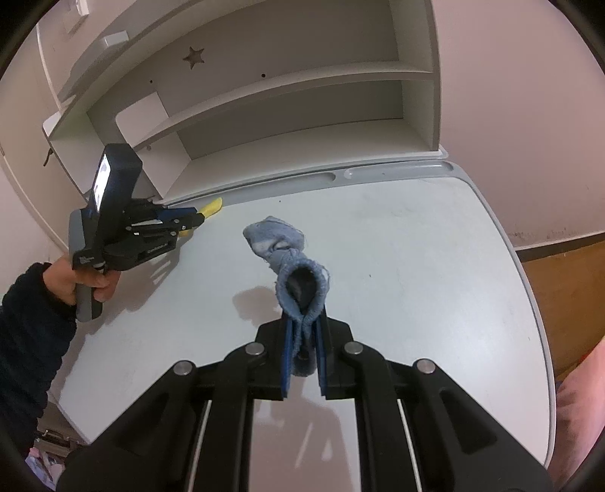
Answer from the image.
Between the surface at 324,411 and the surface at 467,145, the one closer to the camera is the surface at 324,411.
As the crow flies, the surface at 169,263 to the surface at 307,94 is 14 in.
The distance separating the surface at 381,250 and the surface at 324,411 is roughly 6 in.
